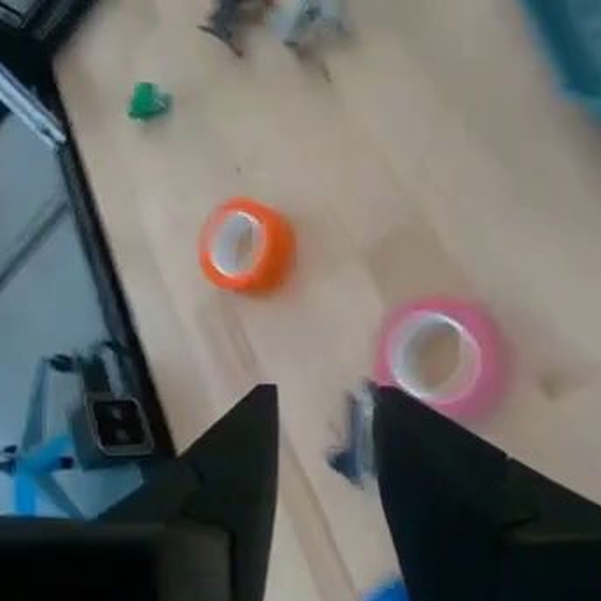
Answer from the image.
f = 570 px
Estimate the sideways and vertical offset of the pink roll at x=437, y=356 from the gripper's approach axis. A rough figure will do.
right: 7 cm, then down: 7 cm
